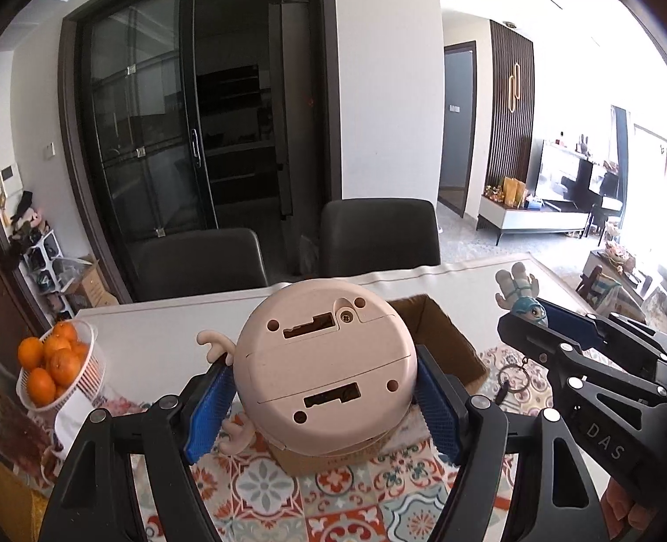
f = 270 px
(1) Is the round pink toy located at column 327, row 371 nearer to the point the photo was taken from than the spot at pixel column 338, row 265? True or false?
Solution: true
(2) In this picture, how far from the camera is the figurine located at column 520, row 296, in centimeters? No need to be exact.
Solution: about 13cm
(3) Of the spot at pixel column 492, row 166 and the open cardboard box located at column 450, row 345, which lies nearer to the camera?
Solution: the open cardboard box located at column 450, row 345
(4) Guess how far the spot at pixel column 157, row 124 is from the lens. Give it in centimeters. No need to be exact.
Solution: about 105cm
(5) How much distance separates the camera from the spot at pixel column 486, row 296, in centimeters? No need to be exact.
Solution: about 58cm
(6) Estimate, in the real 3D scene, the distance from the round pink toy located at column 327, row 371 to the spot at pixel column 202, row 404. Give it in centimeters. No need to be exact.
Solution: about 4cm
